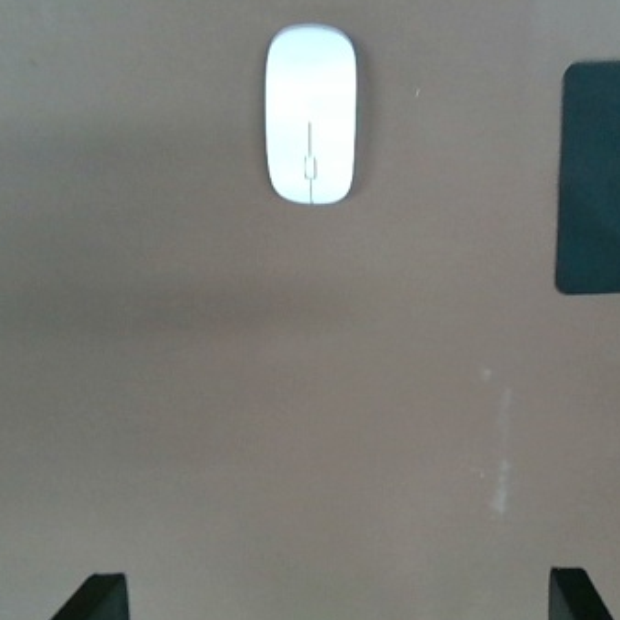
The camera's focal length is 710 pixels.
### How far should I advance the hand so its fingertips are level with the mouse at [309, 114]?
308 millimetres or so.

### alignment move for the mouse at [309, 114]?
Move 40 millimetres left and 164 millimetres up to align with the mouse at [309, 114].

